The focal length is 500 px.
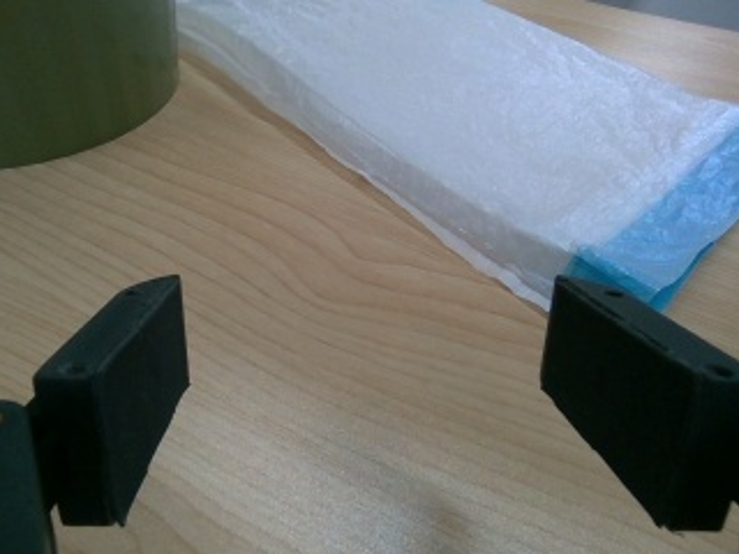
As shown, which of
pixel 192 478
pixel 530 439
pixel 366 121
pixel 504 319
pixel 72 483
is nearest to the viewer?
pixel 72 483

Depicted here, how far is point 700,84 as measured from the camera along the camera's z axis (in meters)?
0.331

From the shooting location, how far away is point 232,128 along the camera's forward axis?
9.50 inches

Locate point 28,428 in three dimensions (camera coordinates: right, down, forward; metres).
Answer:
(-0.041, 0.018, 0.056)

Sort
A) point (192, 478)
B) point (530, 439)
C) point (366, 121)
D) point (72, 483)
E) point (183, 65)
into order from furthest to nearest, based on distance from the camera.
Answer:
point (183, 65) → point (366, 121) → point (530, 439) → point (192, 478) → point (72, 483)

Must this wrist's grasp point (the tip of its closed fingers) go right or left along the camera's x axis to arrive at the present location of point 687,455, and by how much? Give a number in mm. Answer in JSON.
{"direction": "right", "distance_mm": 45}

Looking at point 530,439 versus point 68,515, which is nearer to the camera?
point 68,515

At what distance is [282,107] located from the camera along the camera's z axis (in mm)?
259

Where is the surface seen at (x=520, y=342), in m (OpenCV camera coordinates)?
(0.049, 0.022, 0.171)

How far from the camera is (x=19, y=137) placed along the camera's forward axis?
0.195 m

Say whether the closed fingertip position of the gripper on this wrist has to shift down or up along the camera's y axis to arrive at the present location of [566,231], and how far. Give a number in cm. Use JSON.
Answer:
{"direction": "up", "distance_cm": 2.5}

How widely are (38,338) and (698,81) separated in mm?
386

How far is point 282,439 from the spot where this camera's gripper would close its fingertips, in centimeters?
5.0

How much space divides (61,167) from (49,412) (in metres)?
0.185

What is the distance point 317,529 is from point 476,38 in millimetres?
333

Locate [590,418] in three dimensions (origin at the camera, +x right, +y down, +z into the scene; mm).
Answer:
(38, 24, 90)

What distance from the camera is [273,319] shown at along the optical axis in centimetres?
16.4

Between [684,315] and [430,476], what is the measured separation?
0.116 meters

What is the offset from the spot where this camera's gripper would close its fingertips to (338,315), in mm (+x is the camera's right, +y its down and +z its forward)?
(-8, 6, 56)

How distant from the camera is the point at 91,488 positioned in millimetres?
64

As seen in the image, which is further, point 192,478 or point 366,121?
point 366,121

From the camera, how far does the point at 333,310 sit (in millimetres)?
170

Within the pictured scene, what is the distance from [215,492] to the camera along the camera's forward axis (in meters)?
0.124

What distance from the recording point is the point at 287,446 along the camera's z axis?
13.5cm

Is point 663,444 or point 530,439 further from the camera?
point 530,439

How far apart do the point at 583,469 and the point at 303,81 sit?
9.08 inches

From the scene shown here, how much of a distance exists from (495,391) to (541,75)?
0.776ft
